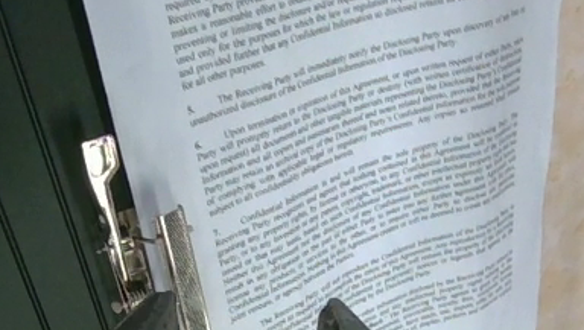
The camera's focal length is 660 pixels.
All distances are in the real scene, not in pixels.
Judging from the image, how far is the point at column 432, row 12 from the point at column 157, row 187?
Best guess: 13.2 centimetres.
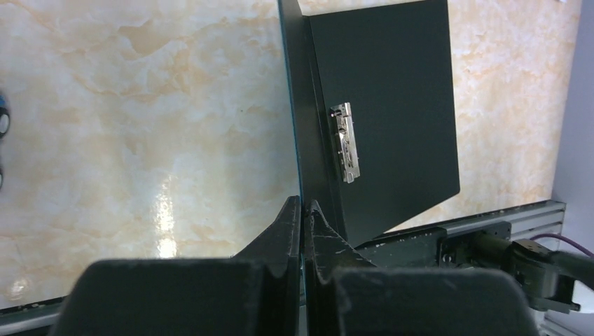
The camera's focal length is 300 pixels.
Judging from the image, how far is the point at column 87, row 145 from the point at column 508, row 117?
Best guess: 64.0 centimetres.
